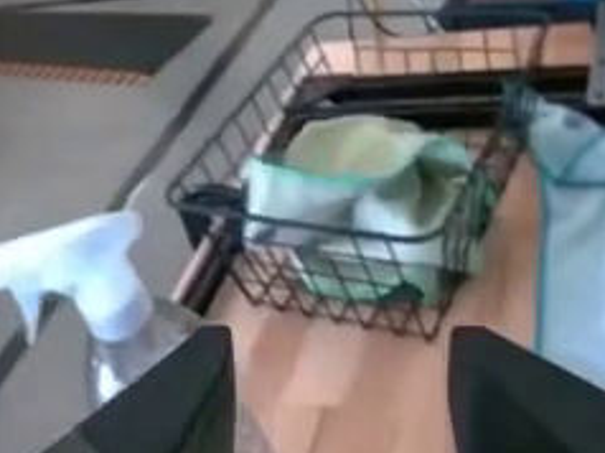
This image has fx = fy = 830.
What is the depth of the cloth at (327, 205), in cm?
63.7
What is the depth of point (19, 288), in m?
0.381
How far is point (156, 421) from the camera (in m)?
0.076
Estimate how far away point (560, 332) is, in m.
0.572
